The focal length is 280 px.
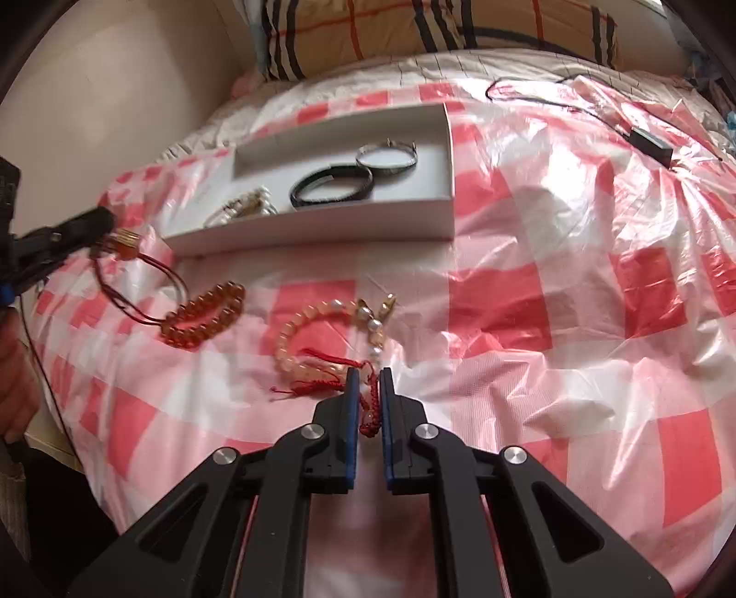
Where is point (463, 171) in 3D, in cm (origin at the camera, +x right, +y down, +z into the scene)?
(8.0, -11.6, 21.1)

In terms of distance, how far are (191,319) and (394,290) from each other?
16.8 centimetres

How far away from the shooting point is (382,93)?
0.405 meters

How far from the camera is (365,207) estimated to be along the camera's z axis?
0.174m

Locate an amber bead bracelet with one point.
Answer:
(203, 313)

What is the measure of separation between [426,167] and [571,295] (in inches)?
6.80

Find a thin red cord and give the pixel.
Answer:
(134, 272)

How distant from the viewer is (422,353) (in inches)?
5.59

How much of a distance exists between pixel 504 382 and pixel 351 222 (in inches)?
5.46

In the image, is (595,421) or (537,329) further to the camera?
(537,329)

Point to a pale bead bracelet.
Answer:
[322,336]

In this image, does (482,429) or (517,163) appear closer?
(482,429)

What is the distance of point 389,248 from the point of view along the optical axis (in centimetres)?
18.8

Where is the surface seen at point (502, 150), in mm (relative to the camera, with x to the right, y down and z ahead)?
(119, -142, 206)

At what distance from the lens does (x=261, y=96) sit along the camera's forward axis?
0.683 metres

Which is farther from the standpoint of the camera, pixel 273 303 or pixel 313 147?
pixel 313 147

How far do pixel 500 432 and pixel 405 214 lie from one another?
136 mm

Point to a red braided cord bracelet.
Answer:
[368,414]

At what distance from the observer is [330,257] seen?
197mm

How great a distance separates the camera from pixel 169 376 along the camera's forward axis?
0.156m

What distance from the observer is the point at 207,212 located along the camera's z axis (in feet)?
0.988
